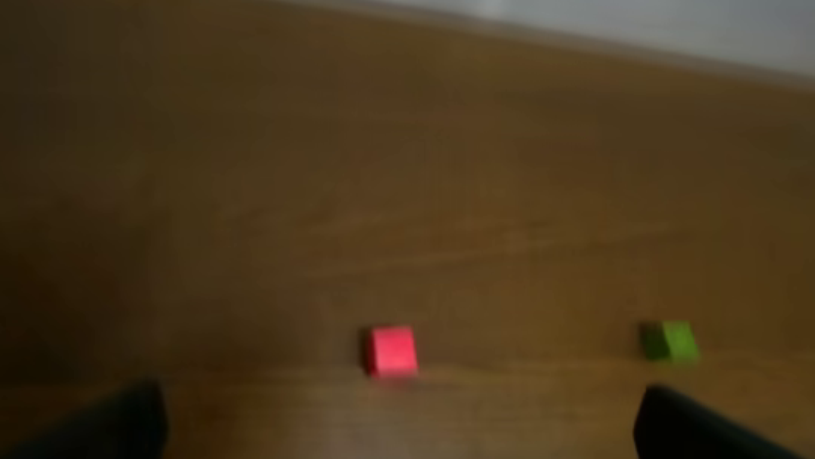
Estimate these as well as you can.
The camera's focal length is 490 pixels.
How far do I shift left or right to line up with the green cube at x=667, y=340? Answer in mm. A rough figure will do. Reply in plain English.
Maybe 198 millimetres to the right.
The red cube at x=393, y=358: nearer than 200 millimetres to the end effector's fingertips? True or false?
False.
How far is the green cube at x=667, y=340 beyond where the jaws currently end, along the gripper axis? Answer in mm. A rough figure will do. Reply in plain English.
Roughly 243 millimetres ahead of the tips.
